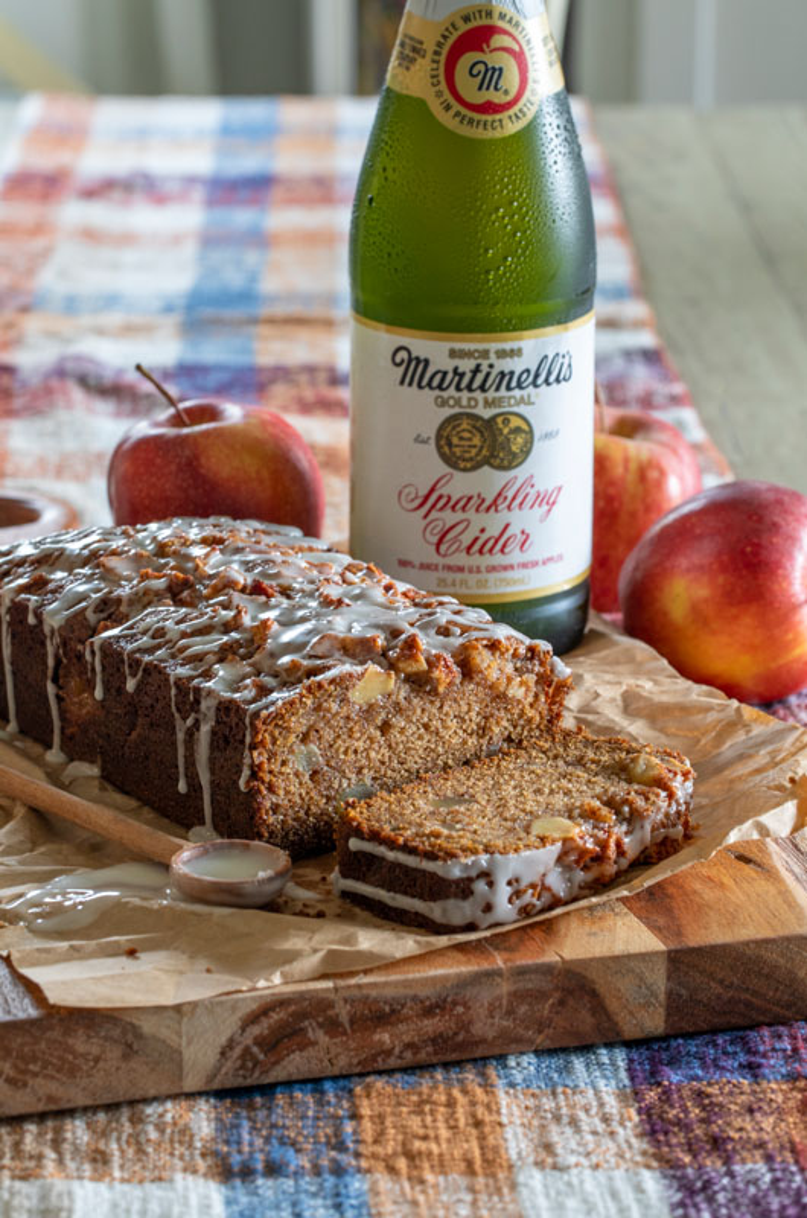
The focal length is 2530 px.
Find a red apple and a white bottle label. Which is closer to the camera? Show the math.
Red apple: at (216, 468), depth ~ 96.1 cm
White bottle label: at (472, 457), depth ~ 86.8 cm
Depths: 86.8 < 96.1
Answer: white bottle label
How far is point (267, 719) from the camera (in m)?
0.747
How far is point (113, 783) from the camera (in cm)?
82.9
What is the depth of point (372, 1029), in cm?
69.8
